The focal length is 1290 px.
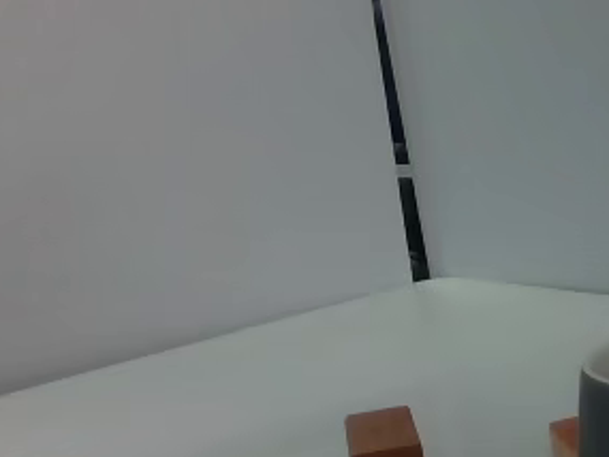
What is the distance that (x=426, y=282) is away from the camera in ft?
3.400

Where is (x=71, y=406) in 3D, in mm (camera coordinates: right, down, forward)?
(-143, 111, 822)

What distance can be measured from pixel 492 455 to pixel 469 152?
42.8cm

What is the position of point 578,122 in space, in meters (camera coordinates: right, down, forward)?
(0.183, -0.071, 0.856)

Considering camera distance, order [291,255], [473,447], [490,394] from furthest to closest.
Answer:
1. [291,255]
2. [490,394]
3. [473,447]

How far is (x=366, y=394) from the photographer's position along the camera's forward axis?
72.2cm

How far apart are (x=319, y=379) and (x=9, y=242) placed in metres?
0.254

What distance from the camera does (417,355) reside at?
794 mm

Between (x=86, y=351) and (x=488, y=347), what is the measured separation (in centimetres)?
30.0

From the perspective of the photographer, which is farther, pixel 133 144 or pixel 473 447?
pixel 133 144

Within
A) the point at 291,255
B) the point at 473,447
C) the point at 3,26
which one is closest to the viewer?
the point at 473,447

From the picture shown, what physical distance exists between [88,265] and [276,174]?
0.155 m

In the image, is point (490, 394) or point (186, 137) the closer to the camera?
point (490, 394)

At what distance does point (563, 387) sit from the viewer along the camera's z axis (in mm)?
668

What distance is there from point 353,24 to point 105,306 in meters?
0.284

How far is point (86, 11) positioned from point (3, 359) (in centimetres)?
24.4

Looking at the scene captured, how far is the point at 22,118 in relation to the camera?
0.905 meters

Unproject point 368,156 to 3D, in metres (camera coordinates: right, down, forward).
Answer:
(0.050, -0.056, 1.014)

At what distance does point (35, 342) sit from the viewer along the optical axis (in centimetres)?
91.6

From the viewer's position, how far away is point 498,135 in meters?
0.936

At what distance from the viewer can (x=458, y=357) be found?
0.770 m

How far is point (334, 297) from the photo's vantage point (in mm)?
1007

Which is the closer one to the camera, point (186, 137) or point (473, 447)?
point (473, 447)
